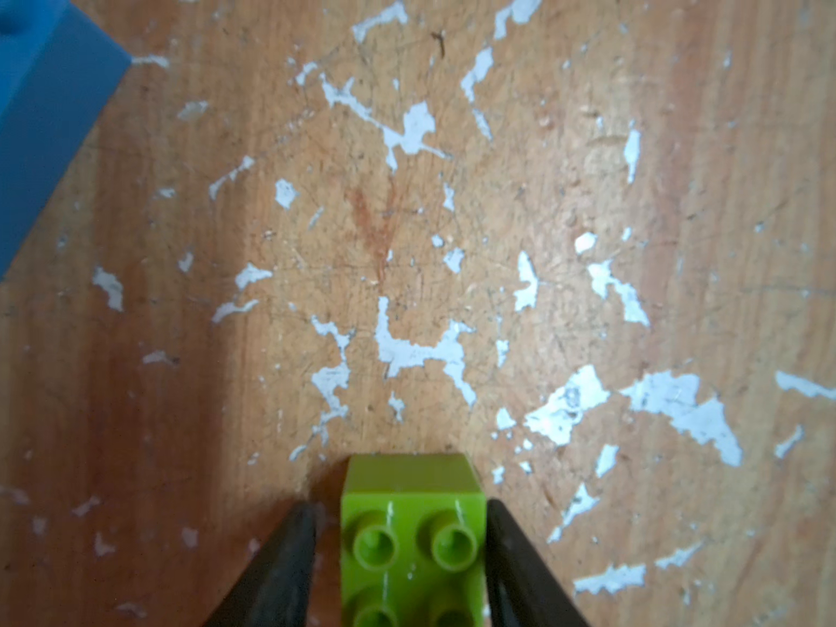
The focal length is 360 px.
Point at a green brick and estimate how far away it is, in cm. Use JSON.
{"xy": [413, 513], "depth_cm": 7.8}
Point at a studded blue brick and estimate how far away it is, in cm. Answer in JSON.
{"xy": [14, 68], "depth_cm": 7.2}
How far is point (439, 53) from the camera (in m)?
0.090
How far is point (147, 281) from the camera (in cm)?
9.1
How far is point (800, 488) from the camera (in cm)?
10.1
